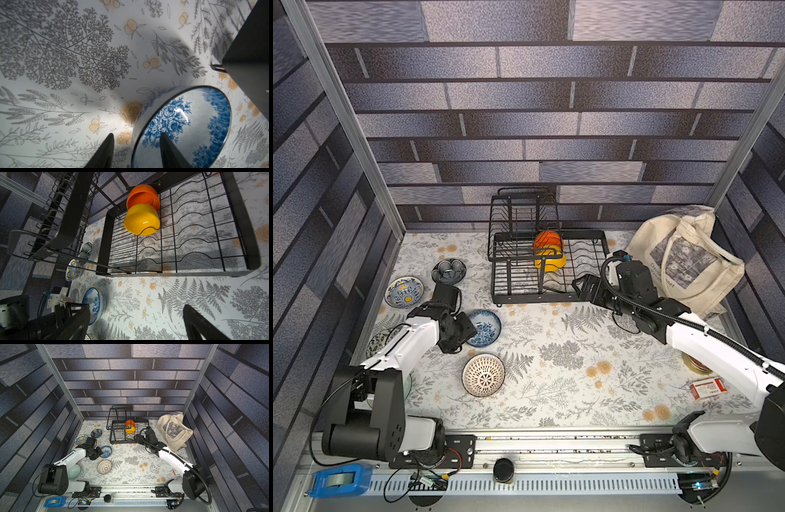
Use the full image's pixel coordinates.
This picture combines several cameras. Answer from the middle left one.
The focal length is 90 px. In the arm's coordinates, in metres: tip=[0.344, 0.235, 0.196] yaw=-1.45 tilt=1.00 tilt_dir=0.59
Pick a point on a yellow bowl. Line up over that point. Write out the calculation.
Yellow bowl: pixel (141, 219)
Where the gripper would land: (179, 303)
Gap right in the image ≈ -0.066 m
Gap up in the image ≈ 0.232 m
Image right, in the arm's axes = (cos(yaw), sin(yaw)) = (cos(-1.45), sin(-1.45)) = (0.121, -0.993)
Image up, in the arm's axes = (-sin(yaw), cos(yaw)) = (0.993, 0.121)
Move = gap right × image right + gap up × image up = -0.066 × (0.121, -0.993) + 0.232 × (0.993, 0.121) = (0.222, 0.094) m
New position = tip + move = (0.344, 0.235) + (0.222, 0.094) = (0.566, 0.329) m
Length of the move = √(0.222² + 0.094²) = 0.241 m
Lined up already (within 0.02 m)? 0.241 ≥ 0.02, so no
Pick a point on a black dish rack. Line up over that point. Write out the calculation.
Black dish rack: pixel (246, 230)
Where the gripper would land: (179, 303)
Gap right in the image ≈ 0.142 m
Gap up in the image ≈ 0.117 m
Image right, in the arm's axes = (cos(yaw), sin(yaw)) = (cos(-1.45), sin(-1.45)) = (0.121, -0.993)
Image up, in the arm's axes = (-sin(yaw), cos(yaw)) = (0.993, 0.121)
Move = gap right × image right + gap up × image up = 0.142 × (0.121, -0.993) + 0.117 × (0.993, 0.121) = (0.133, -0.127) m
New position = tip + move = (0.344, 0.235) + (0.133, -0.127) = (0.477, 0.108) m
Length of the move = √(0.133² + (-0.127)²) = 0.184 m
Lined up already (within 0.02 m)? 0.184 ≥ 0.02, so no
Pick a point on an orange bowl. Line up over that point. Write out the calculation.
Orange bowl: pixel (142, 195)
Where the gripper would land: (179, 303)
Gap right in the image ≈ -0.051 m
Gap up in the image ≈ 0.312 m
Image right, in the arm's axes = (cos(yaw), sin(yaw)) = (cos(-1.45), sin(-1.45)) = (0.121, -0.993)
Image up, in the arm's axes = (-sin(yaw), cos(yaw)) = (0.993, 0.121)
Move = gap right × image right + gap up × image up = -0.051 × (0.121, -0.993) + 0.312 × (0.993, 0.121) = (0.304, 0.088) m
New position = tip + move = (0.344, 0.235) + (0.304, 0.088) = (0.648, 0.323) m
Length of the move = √(0.304² + 0.088²) = 0.316 m
Lined up already (within 0.02 m)? 0.316 ≥ 0.02, so no
